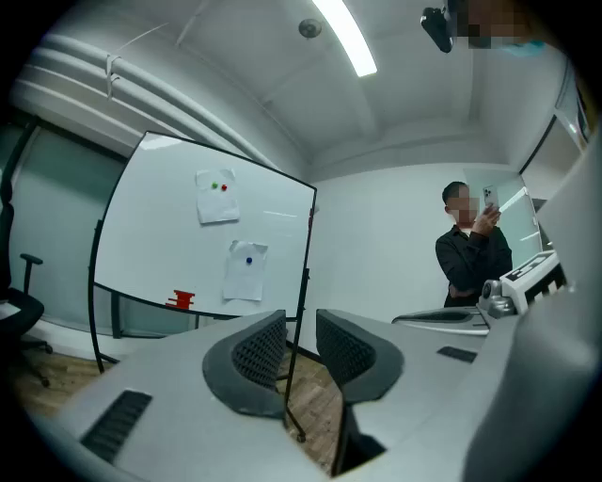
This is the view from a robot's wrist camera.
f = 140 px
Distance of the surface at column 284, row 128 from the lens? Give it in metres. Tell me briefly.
2.01 m, roughly.
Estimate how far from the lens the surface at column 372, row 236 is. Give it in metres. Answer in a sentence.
The camera is 1.50 m from the surface at column 372, row 236.
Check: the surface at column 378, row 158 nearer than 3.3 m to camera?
Yes
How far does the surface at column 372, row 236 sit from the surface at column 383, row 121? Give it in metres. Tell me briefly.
~1.94 m
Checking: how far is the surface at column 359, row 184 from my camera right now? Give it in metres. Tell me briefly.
About 1.80 m from the camera.
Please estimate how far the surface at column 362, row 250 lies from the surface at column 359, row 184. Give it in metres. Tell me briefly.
Around 0.94 m, point to point.
